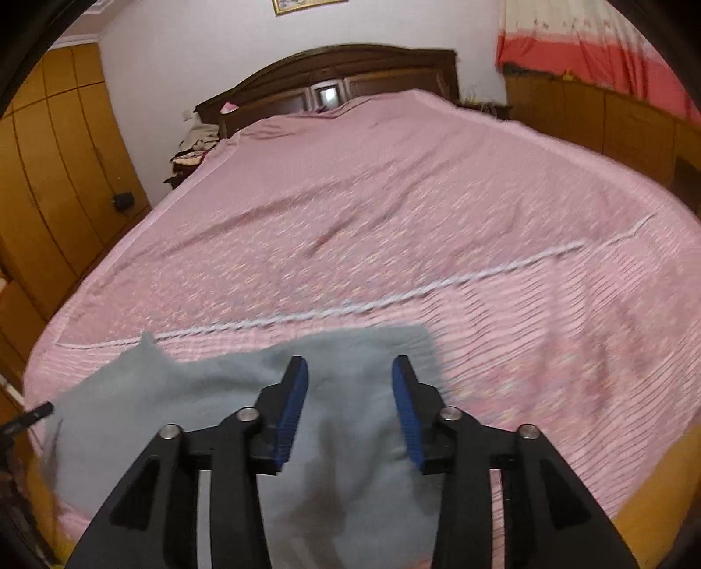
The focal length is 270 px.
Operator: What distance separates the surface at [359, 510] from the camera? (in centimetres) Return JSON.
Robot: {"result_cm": 10.9}
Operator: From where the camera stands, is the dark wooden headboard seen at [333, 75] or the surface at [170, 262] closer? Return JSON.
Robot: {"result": "surface at [170, 262]"}
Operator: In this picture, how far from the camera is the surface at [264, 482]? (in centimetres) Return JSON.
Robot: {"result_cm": 12.7}
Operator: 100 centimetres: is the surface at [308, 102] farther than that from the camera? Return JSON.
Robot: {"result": true}
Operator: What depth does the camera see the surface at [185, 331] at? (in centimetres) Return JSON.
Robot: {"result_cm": 25.7}
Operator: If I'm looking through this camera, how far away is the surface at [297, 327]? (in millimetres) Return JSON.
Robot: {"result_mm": 230}
